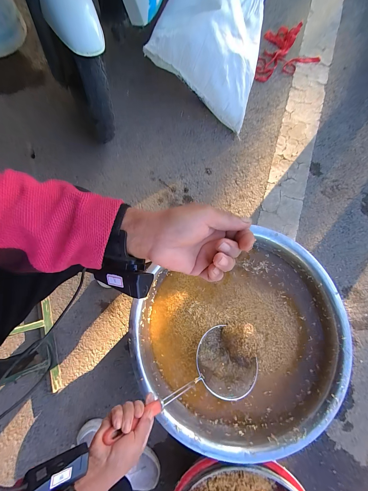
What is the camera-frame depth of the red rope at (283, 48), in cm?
90.4
